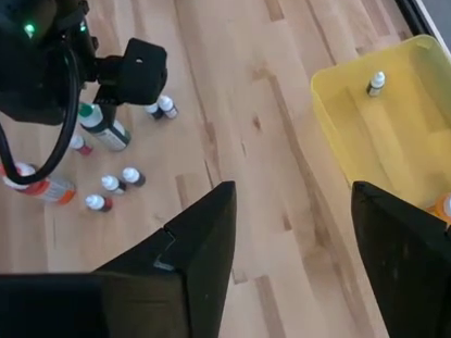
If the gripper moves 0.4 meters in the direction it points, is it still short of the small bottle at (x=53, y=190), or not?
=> no
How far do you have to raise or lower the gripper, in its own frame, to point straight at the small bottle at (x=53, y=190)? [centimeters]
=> Move 15.5 centimeters down.
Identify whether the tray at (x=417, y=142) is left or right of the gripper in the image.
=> Easy: right.
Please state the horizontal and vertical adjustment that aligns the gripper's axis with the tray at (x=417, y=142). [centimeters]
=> In gripper coordinates, pointing the fingers straight at the tray at (x=417, y=142) calls for a shift of 19.8 centimeters to the right and 12.2 centimeters down.
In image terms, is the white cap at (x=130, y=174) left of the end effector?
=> yes
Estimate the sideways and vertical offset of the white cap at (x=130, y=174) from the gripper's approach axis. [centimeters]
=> Go 18.3 centimeters to the left and 14.2 centimeters down.
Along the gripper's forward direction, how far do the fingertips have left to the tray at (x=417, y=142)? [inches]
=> Approximately 14.4 inches.
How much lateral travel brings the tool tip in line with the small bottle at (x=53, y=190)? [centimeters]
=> Probably 27.3 centimeters to the left.
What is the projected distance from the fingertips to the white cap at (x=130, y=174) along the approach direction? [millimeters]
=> The white cap at (x=130, y=174) is 306 millimeters ahead.
